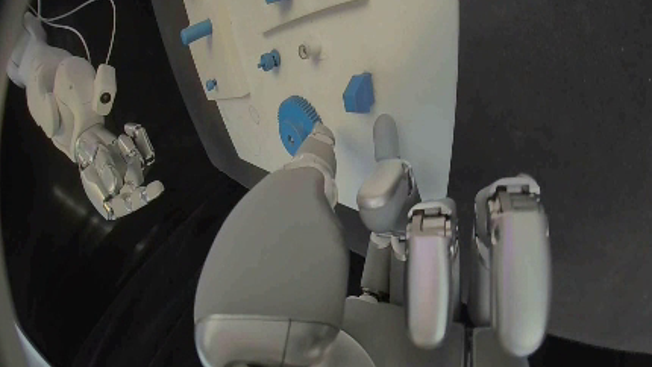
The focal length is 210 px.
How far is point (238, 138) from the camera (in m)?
0.324
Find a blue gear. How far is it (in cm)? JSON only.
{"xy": [297, 119], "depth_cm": 18.2}
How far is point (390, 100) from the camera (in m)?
0.137
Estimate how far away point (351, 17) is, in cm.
12.0
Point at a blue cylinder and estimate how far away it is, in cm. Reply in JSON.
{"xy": [193, 32], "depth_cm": 16.9}
